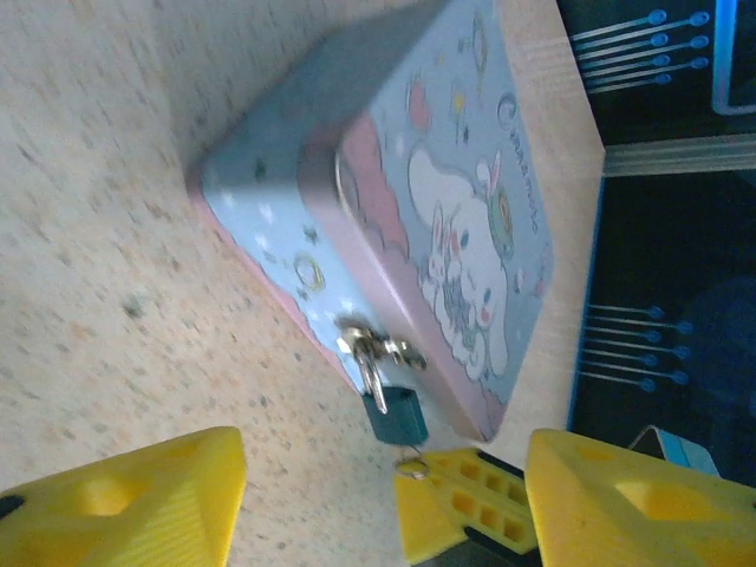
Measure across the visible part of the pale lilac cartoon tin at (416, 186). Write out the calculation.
Real span: about 17.7 cm
Opposite edges: (307, 57), (533, 325)
Apparent span = sqrt((533 - 307)^2 + (325 - 57)^2) = 351 px
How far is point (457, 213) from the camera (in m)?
0.175
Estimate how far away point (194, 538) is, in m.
0.070
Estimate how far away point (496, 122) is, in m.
0.197
